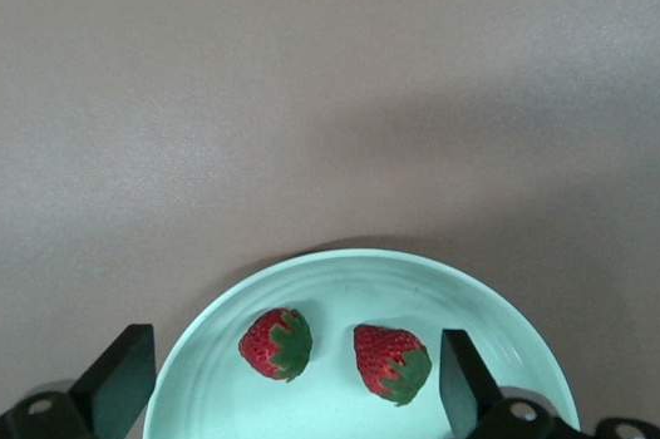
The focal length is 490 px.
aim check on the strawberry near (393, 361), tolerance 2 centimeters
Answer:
no
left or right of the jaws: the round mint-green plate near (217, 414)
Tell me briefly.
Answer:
Left, I think.
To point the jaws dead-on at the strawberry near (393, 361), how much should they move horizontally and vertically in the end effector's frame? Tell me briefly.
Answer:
You'd move 3.8 centimeters right and 2.5 centimeters down.
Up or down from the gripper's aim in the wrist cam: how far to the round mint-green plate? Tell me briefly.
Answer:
The round mint-green plate is 6.3 centimeters down.
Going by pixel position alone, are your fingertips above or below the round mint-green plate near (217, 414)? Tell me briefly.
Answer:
The fingertips appear above the round mint-green plate near (217, 414) in the image.
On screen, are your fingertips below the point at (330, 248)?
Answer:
Yes.
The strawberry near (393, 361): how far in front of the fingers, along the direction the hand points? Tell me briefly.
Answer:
The strawberry near (393, 361) is 4.6 centimeters ahead.
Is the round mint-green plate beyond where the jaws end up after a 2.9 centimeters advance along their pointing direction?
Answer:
yes
